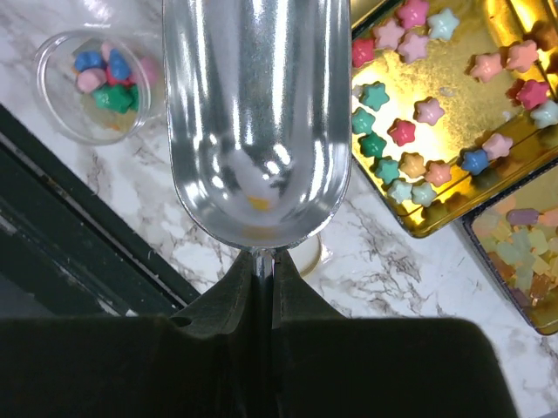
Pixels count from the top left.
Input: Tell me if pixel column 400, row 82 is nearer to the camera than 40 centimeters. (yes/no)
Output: yes
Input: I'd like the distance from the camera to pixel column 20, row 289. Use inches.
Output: approx. 15.6 inches
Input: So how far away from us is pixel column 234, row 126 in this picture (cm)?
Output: approx. 10.9 centimeters
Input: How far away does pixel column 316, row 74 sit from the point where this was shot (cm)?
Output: approx. 10.7 centimeters
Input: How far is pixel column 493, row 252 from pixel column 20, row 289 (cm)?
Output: approx. 52.9 centimeters
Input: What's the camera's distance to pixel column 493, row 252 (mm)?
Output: approx. 348 millimeters
